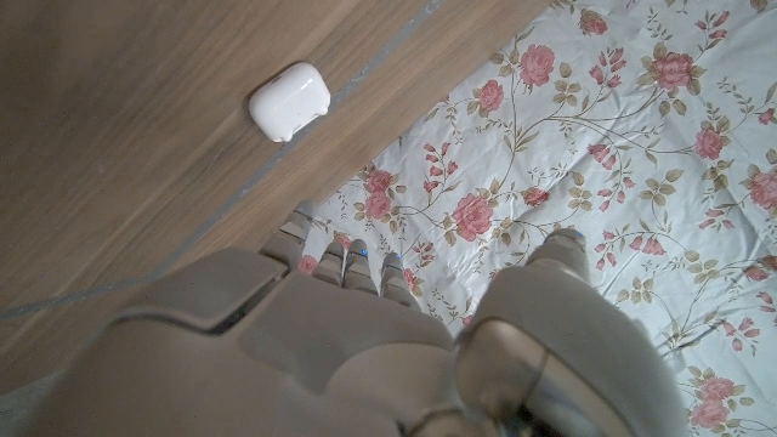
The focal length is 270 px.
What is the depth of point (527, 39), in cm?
48.1
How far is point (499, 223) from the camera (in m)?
0.54
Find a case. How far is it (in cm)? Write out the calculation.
Location: (289, 100)
Endpoints: (257, 127), (322, 77)
Apparent span = √((322 - 257)² + (127 - 77)²) = 82 px
Physical span ≈ 6.0 cm
Depth = focal length × physical span / apparent span = 270 × 6.0 / 82 = 19.8 cm
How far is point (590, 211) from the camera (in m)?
0.50
